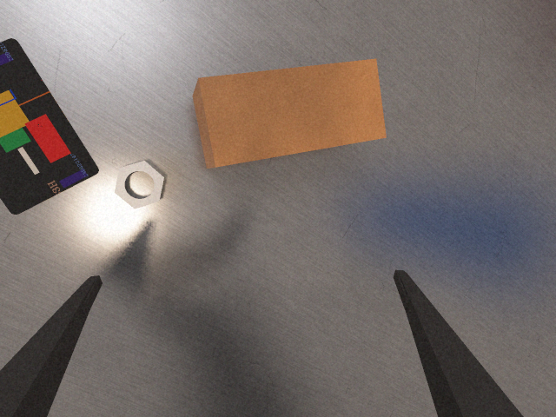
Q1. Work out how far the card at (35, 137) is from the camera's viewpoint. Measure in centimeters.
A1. Approximately 21.6 centimeters

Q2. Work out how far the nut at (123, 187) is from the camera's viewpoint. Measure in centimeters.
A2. Approximately 22.0 centimeters

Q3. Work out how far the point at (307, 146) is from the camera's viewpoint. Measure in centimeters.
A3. Approximately 21.5 centimeters

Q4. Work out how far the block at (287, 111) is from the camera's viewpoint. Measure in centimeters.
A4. Approximately 21.0 centimeters

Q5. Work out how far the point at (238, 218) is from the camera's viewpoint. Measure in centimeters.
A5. Approximately 25.5 centimeters

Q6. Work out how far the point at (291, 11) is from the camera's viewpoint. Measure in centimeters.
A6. Approximately 25.3 centimeters

